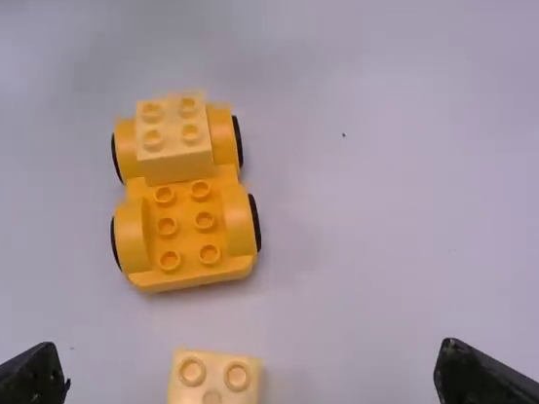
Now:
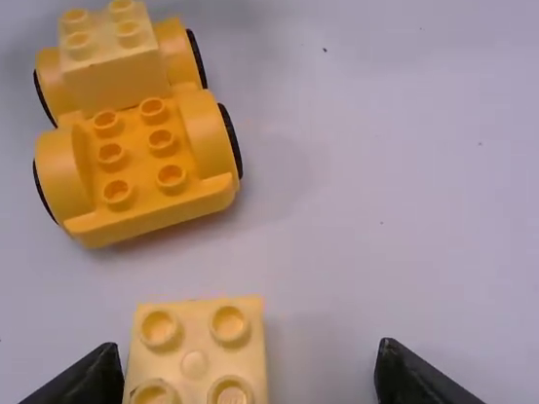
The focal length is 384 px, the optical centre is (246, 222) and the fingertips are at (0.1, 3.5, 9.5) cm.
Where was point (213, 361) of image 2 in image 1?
[223, 399]
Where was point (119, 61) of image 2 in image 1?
[181, 156]
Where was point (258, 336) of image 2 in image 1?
[254, 387]
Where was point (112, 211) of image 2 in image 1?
[164, 273]
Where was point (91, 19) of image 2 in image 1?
[164, 114]
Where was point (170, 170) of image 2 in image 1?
[208, 247]
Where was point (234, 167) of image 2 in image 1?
[255, 247]
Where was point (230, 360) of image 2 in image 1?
[234, 400]
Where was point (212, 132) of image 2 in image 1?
[242, 223]
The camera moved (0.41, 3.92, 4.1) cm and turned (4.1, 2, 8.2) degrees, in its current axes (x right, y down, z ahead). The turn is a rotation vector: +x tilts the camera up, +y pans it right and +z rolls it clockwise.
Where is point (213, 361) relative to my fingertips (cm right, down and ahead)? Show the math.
In image 1: (223, 399)
Lens distortion: small
Corrected for the turn = (223, 399) rotated by (-4.1, -2, -8.2) degrees = (237, 436)
Disparity in y = 436 − 361 = 75 px
Pixels from centre = 436 − 222 = 214 px
Depth = (focal length × move down − pixels from centre × move ahead) / disparity = (384 × 3.92 − 214 × 4.1) / 75 = (1505.28 − 877.4) / 75 = 627.88 / 75 = 8.4 cm
Right of the camera = (x − centre x) × depth / focal length = (213 − 246) × 8.4 / 384 = -0.7 cm
Down from the camera = (y − centre y) × depth / focal length = (361 − 222) × 8.4 / 384 = 3.0 cm
From the fingertips = (right, down, depth) − fingertips = (-0.7, 3.0, 8.4) − (0.1, 3.5, 9.5) = (-0.8, -0.5, -1.1) cm
Between the fingers? yes
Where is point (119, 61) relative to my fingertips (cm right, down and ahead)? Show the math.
In image 1: (181, 156)
Lens distortion: small
Corrected for the turn = (181, 156) rotated by (-4.1, -2, -8.2) degrees = (161, 194)
Disparity in y = 194 − 61 = 133 px
Pixels from centre = 194 − 222 = -28 px
Depth = (focal length × move down − pixels from centre × move ahead) / disparity = (384 × 3.92 − (-28) × 4.1) / 133 = (1505.28 − (-114.8)) / 133 = 1620.08 / 133 = 12.2 cm
Right of the camera = (x − centre x) × depth / focal length = (119 − 246) × 12.2 / 384 = -4.0 cm
Down from the camera = (y − centre y) × depth / focal length = (61 − 222) × 12.2 / 384 = -5.1 cm
From the fingertips = (right, down, depth) − fingertips = (-4.0, -5.1, 12.2) − (0.1, 3.5, 9.5) = (-4.1, -8.6, 2.7) cm
Between the fingers? no
